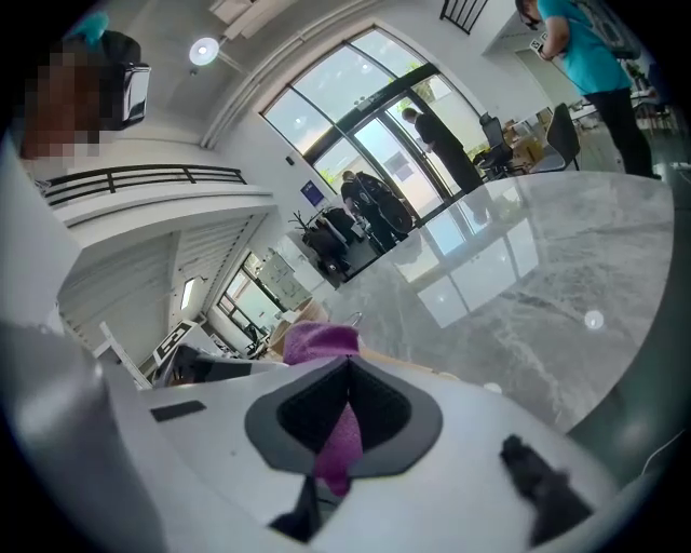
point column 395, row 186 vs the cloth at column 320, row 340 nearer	the cloth at column 320, row 340
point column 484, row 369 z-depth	0.13 metres
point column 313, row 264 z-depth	3.17 metres
